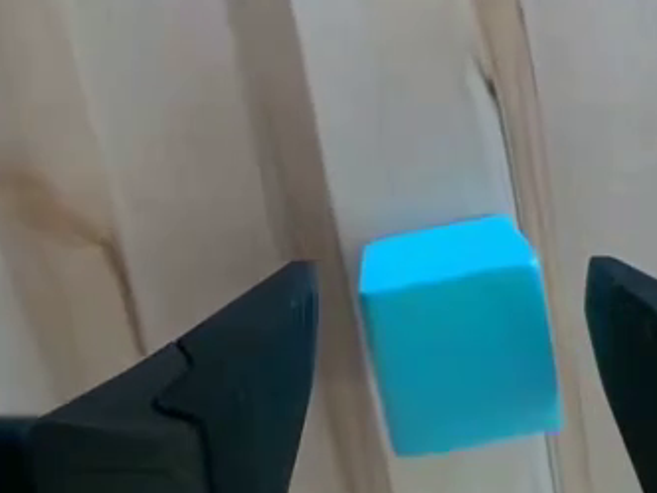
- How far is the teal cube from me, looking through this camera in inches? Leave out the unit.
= 4.1
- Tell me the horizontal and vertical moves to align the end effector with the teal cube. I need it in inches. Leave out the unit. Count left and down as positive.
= (0.0, 0.2)
